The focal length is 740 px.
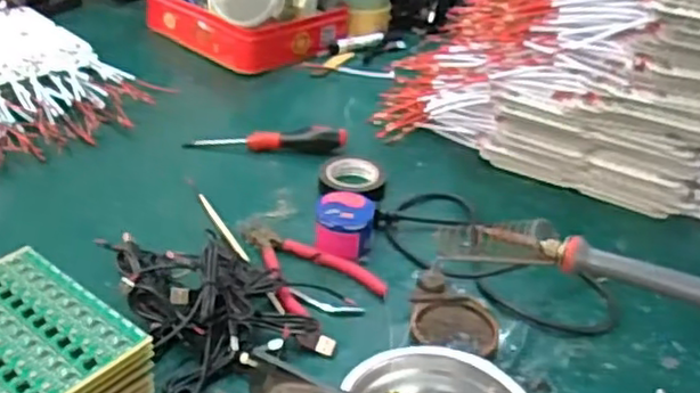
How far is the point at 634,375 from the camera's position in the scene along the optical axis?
0.575 m

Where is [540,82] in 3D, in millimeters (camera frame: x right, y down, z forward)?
(185, -111, 744)

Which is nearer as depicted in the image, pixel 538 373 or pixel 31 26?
pixel 538 373

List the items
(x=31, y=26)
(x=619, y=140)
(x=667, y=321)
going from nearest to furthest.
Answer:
1. (x=667, y=321)
2. (x=619, y=140)
3. (x=31, y=26)

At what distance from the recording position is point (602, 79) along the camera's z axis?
28.09 inches

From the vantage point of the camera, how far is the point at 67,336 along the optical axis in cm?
45.2

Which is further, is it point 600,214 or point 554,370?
point 600,214

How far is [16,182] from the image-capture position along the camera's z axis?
76.6 cm

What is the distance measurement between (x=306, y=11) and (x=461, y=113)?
315mm

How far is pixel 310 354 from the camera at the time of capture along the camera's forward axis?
564 millimetres

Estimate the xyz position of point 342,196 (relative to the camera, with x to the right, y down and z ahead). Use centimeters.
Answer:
(-0.7, 0.0, 66.9)

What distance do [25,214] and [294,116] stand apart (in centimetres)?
37.9

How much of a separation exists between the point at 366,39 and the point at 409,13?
0.366ft

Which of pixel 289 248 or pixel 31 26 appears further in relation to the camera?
pixel 31 26

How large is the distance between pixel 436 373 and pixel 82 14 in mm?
877

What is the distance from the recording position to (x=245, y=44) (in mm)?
937

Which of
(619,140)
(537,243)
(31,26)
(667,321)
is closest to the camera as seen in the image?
(537,243)

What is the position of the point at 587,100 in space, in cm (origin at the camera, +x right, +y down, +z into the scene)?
(22.2, -9.0, 72.3)

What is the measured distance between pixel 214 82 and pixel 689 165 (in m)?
0.572

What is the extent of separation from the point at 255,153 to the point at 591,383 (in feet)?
1.395

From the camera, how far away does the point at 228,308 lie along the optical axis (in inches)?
21.95

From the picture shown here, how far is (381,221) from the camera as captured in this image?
72.1 cm

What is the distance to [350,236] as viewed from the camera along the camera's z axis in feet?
2.157
